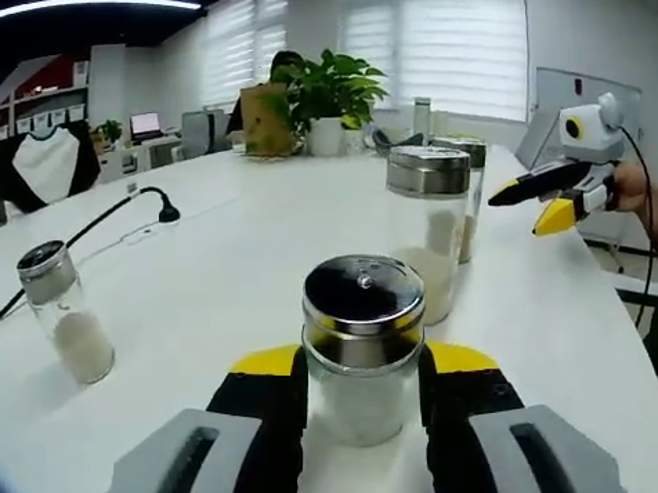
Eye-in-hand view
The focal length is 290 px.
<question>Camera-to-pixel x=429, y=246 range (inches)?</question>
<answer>6.8 inches</answer>
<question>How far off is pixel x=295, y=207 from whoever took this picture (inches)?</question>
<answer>17.9 inches</answer>
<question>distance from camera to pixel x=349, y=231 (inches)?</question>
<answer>14.4 inches</answer>
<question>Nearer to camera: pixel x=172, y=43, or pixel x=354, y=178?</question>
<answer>pixel x=354, y=178</answer>
